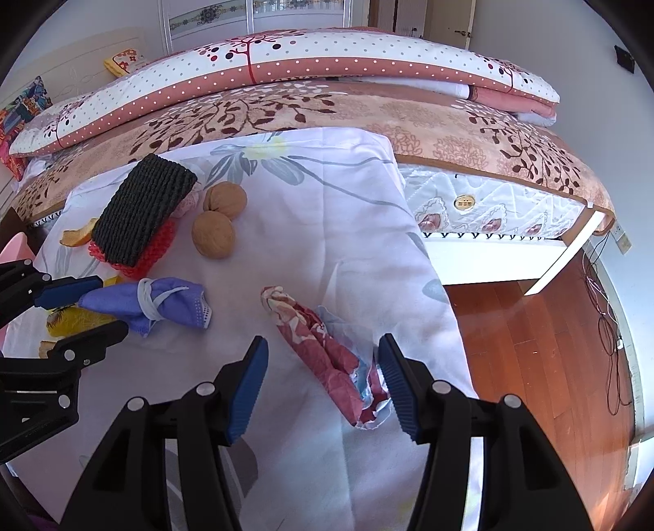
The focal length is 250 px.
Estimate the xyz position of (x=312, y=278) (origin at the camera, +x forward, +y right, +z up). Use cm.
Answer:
(15.9, -0.8, -0.1)

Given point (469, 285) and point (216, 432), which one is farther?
point (469, 285)

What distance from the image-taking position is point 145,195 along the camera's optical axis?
157 millimetres

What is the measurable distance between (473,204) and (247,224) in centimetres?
39.6

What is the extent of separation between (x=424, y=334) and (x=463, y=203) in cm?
35.7

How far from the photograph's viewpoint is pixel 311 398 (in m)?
0.119

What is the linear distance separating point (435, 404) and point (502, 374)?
2.390 ft

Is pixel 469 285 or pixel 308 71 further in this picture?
pixel 469 285

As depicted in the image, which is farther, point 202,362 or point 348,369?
point 202,362

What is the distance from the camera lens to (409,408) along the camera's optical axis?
0.074 metres

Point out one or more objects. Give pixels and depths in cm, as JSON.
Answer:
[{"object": "crumpled red floral wrapper", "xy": [323, 346], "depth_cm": 11.3}]

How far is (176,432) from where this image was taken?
60mm

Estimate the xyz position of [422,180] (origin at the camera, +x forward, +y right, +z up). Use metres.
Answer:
(0.352, 0.151, 0.152)

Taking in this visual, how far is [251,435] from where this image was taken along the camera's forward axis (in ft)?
0.351

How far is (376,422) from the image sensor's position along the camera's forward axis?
0.105 m

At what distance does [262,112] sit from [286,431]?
1.298 ft

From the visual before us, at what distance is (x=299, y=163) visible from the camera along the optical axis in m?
0.239

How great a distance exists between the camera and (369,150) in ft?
0.835
